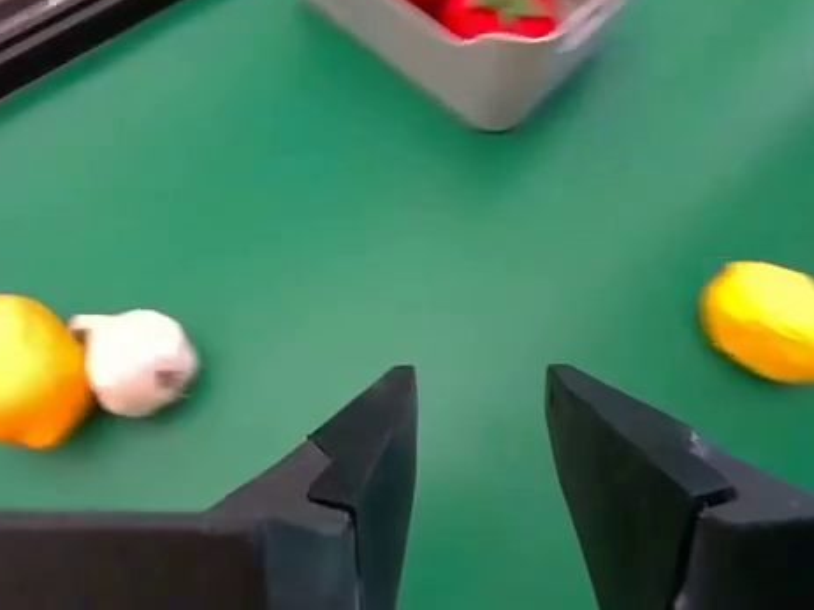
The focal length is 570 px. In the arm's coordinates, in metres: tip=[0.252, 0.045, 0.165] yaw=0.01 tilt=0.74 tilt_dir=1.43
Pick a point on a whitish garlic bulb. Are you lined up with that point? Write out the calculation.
Whitish garlic bulb: pixel (143, 361)
Going straight down, the gripper lands at: (403, 475)
Error right in the picture ≈ -0.116 m
Error up in the picture ≈ 0.043 m
Picture right, in the arm's axes = (cos(yaw), sin(yaw)) = (cos(0.01), sin(0.01)) = (1.000, 0.010)
Picture up, in the arm's axes = (-sin(yaw), cos(yaw)) = (-0.010, 1.000)
Move = error right · picture right + error up · picture up = -0.116 · (1.000, 0.010) + 0.043 · (-0.010, 1.000) = (-0.116, 0.042) m
Target = tip + move = (0.252, 0.045) + (-0.116, 0.042) = (0.136, 0.087) m
Distance to move = √((-0.116)² + 0.042²) = 0.123 m
Lined up (within 0.02 m)? 0.123 ≥ 0.02, so no
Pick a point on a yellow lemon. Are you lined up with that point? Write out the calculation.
Yellow lemon: pixel (6, 361)
Going straight down, the gripper lands at: (403, 475)
Error right in the picture ≈ -0.166 m
Error up in the picture ≈ 0.040 m
Picture right, in the arm's axes = (cos(yaw), sin(yaw)) = (cos(0.01), sin(0.01)) = (1.000, 0.010)
Picture up, in the arm's axes = (-sin(yaw), cos(yaw)) = (-0.010, 1.000)
Move = error right · picture right + error up · picture up = -0.166 · (1.000, 0.010) + 0.040 · (-0.010, 1.000) = (-0.166, 0.038) m
Target = tip + move = (0.252, 0.045) + (-0.166, 0.038) = (0.086, 0.083) m
Distance to move = √((-0.166)² + 0.038²) = 0.170 m
Lined up (within 0.02 m)? 0.170 ≥ 0.02, so no
